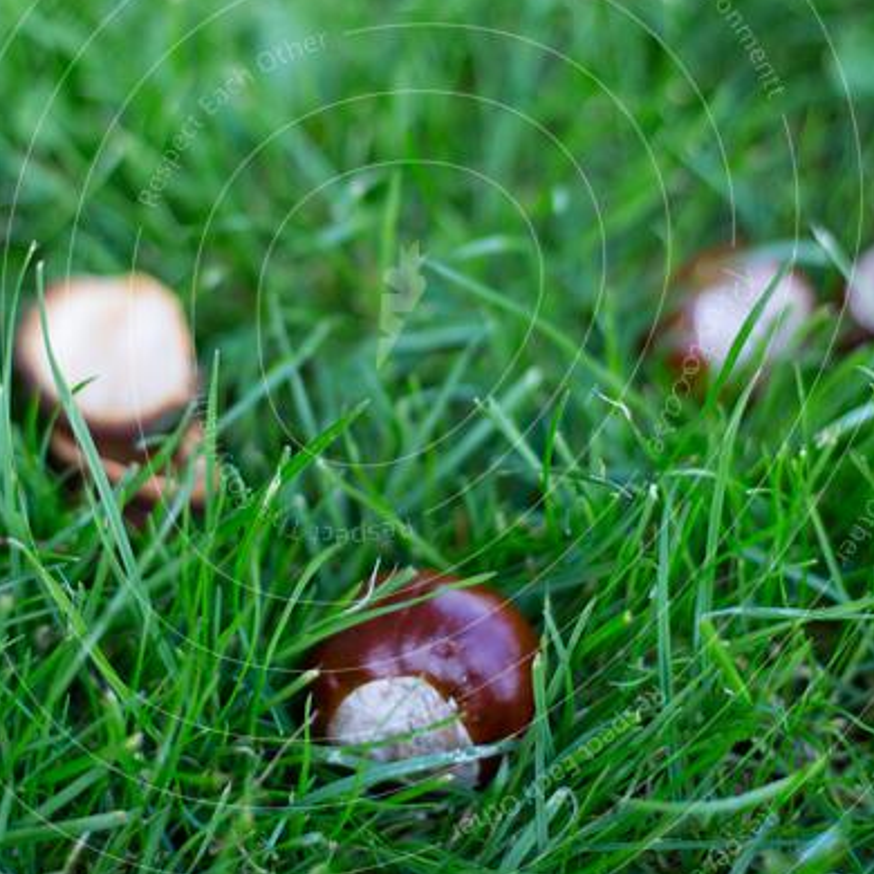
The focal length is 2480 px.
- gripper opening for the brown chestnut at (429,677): 1.3 inches
